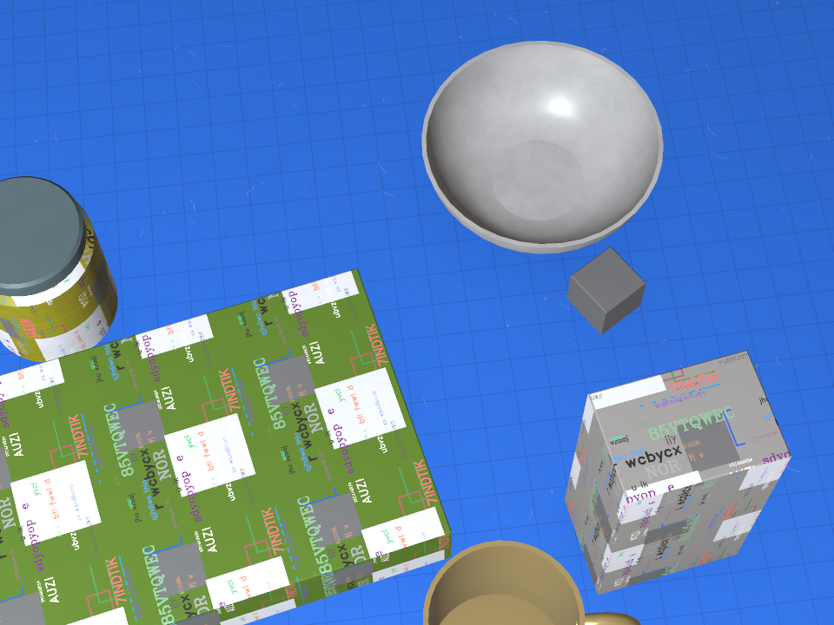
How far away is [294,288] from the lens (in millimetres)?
1048

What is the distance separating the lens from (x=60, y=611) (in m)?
0.959

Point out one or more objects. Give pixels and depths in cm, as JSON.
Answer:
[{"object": "bowl", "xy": [542, 146], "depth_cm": 114.6}]

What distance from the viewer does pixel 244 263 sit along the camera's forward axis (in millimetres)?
1113

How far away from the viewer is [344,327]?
1.036 meters

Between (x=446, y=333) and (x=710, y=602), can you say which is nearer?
(x=710, y=602)

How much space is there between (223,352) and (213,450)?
6.5 centimetres

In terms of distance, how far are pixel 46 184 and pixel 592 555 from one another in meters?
0.403

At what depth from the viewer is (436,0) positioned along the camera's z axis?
1.205 m

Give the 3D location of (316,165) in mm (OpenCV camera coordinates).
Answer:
(-70, -102, 1146)

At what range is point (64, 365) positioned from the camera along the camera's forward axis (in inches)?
40.39

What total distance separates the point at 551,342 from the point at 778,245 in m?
0.172

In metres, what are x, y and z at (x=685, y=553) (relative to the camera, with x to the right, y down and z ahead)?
(0.160, 0.144, 0.983)

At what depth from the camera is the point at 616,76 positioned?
1117 mm

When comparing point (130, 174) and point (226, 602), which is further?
point (130, 174)

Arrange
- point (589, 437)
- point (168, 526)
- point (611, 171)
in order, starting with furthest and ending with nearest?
point (611, 171) → point (168, 526) → point (589, 437)

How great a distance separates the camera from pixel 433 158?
3.614 feet

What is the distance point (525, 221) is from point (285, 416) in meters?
0.227
